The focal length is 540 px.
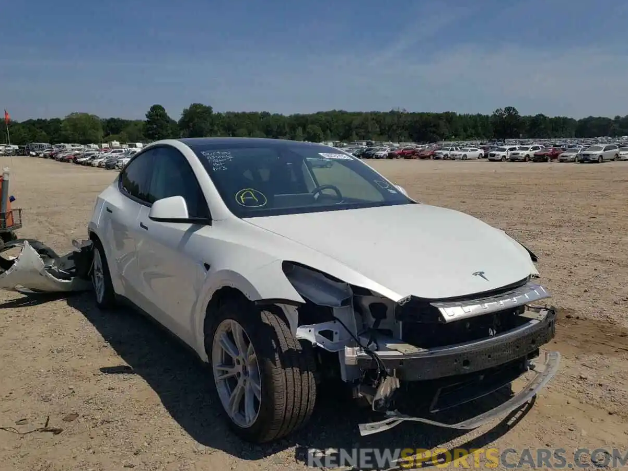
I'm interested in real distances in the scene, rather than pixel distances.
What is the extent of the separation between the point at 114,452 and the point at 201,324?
857mm

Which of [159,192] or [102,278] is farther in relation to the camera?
[102,278]

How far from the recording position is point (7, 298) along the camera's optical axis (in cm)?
614

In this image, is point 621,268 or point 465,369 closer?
point 465,369

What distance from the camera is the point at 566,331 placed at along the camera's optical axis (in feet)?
15.5

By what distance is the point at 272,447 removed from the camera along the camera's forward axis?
119 inches

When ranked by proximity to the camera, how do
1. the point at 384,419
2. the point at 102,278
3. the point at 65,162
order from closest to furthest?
the point at 384,419 < the point at 102,278 < the point at 65,162

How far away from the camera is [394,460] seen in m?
2.92

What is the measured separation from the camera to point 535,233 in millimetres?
9704

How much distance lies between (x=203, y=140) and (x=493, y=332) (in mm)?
2721

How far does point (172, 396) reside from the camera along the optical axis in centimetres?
368

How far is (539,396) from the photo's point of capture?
3.62 m

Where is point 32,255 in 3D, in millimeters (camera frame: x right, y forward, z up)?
(-2874, 5505, -205)

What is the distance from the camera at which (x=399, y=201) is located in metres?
4.23

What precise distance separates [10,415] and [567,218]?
11254 mm

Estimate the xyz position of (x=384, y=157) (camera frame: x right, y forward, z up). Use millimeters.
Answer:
(9868, 75027, 10822)

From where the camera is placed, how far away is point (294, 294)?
2691mm

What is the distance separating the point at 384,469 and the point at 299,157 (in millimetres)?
2436

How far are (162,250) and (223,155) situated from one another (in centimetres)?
83

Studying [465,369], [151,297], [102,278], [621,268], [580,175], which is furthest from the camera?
[580,175]

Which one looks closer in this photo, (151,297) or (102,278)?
(151,297)

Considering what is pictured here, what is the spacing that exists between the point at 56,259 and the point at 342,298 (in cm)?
451

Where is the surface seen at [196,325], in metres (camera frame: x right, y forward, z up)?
(-0.75, 3.43, -0.57)
